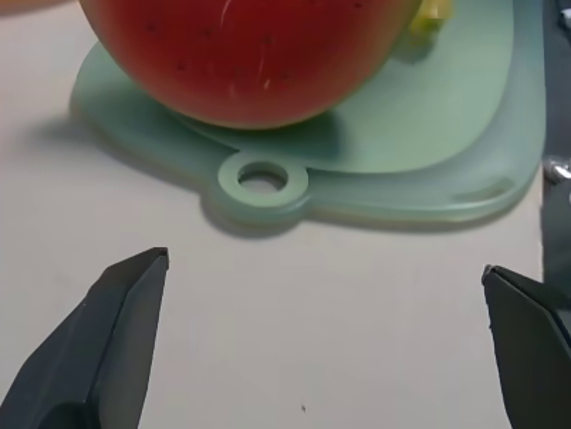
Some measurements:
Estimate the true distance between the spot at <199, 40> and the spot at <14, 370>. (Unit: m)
0.13

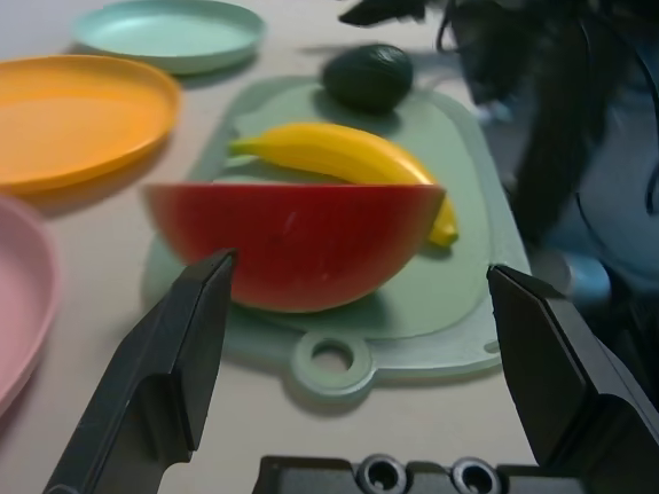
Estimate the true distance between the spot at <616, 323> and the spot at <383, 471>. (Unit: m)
0.40

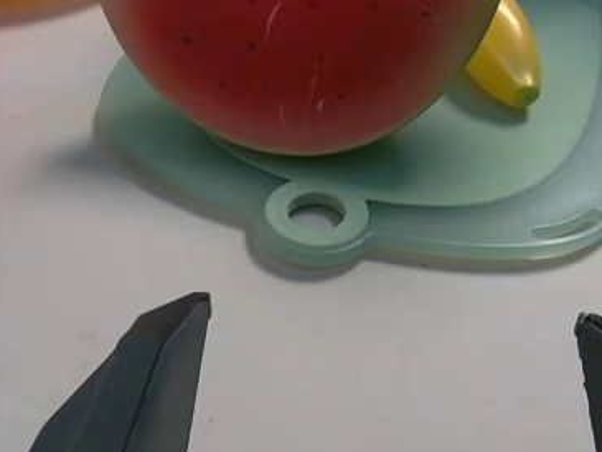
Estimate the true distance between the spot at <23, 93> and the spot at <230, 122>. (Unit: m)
0.11

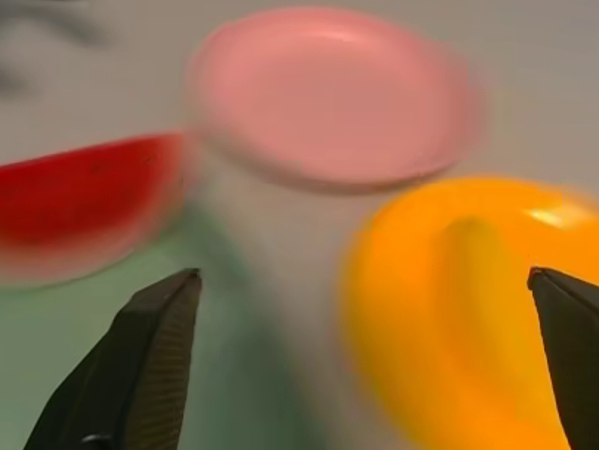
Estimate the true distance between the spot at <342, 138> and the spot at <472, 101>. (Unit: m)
0.09

